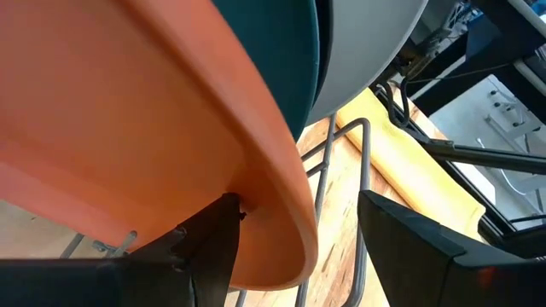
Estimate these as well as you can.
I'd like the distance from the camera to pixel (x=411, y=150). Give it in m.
The depth is 0.428 meters.

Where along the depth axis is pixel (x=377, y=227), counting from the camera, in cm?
That's 9.0 centimeters.

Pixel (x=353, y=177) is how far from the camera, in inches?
14.8 inches, roughly.

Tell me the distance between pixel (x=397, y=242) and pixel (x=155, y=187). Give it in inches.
I'd say 4.2 inches.

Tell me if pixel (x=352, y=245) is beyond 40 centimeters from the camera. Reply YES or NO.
NO

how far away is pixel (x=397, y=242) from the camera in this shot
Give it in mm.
About 79 millimeters from the camera.

